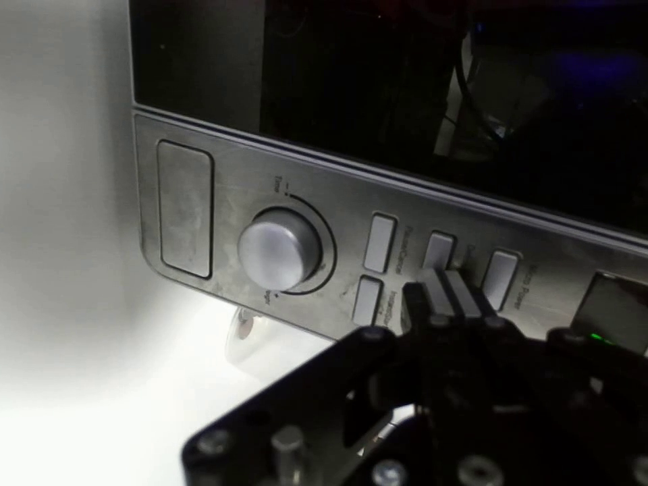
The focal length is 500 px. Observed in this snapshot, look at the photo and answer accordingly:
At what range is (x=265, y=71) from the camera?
0.17 m

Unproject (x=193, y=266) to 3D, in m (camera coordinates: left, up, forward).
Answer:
(0.058, -0.010, 0.224)

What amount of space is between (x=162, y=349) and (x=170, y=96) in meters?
0.17

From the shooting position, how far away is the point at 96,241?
22.9 centimetres

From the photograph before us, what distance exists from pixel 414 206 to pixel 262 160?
2.33 inches

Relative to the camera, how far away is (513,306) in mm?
167

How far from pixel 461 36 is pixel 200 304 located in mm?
244

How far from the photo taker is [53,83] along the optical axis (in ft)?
0.61

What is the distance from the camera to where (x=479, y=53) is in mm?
144

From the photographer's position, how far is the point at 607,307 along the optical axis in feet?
0.51

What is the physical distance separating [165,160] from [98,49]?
0.158 ft

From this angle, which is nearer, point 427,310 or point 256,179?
point 427,310

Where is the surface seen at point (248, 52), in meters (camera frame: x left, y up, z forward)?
(0.026, 0.065, 0.172)

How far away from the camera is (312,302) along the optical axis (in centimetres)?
20.3

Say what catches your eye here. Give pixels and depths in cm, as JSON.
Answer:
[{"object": "button", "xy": [440, 250], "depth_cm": 17.0}, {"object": "control panel", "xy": [349, 199], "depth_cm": 17.8}]

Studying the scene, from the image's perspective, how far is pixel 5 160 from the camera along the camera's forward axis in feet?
0.58

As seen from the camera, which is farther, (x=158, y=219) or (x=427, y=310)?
(x=158, y=219)

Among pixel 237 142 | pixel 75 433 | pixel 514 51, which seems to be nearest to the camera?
pixel 514 51
